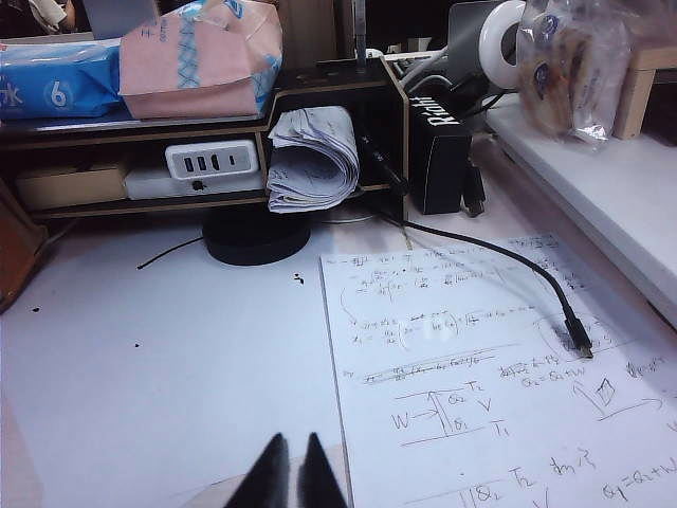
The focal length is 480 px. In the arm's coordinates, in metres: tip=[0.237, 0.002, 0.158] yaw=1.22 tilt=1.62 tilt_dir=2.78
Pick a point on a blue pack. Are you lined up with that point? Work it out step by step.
Blue pack: at (71, 78)
Where the gripper would land if lowered vertically: below the picture
Error right in the picture ≈ -0.223 m
Error up in the picture ≈ 0.350 m
Picture right, in the arm's axes = (cos(yaw), sin(yaw)) = (cos(1.22), sin(1.22)) = (0.344, 0.939)
Picture up, in the arm's axes = (-sin(yaw), cos(yaw)) = (-0.939, 0.344)
Move = error right * picture right + error up * picture up = -0.223 * (0.344, 0.939) + 0.350 * (-0.939, 0.344) = (-0.405, -0.089) m
Target = tip + move = (0.237, 0.002) + (-0.405, -0.089) = (-0.168, -0.087) m
Length of the move = sqrt((-0.405)^2 + (-0.089)^2) = 0.415 m
Lined up (within 0.02 m)? 0.415 >= 0.02, so no
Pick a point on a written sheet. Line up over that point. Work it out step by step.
Written sheet: at (473, 406)
Where the gripper would land if lowered vertically: below the picture
Error right in the picture ≈ 0.070 m
Error up in the picture ≈ 0.137 m
Picture right, in the arm's axes = (cos(yaw), sin(yaw)) = (cos(1.22), sin(1.22)) = (0.344, 0.939)
Picture up, in the arm's axes = (-sin(yaw), cos(yaw)) = (-0.939, 0.344)
Move = error right * picture right + error up * picture up = 0.070 * (0.344, 0.939) + 0.137 * (-0.939, 0.344) = (-0.105, 0.113) m
Target = tip + move = (0.237, 0.002) + (-0.105, 0.113) = (0.132, 0.115) m
Length of the move = sqrt((-0.105)^2 + 0.113^2) = 0.154 m
Already lined up (within 0.02 m)? 0.154 >= 0.02, so no
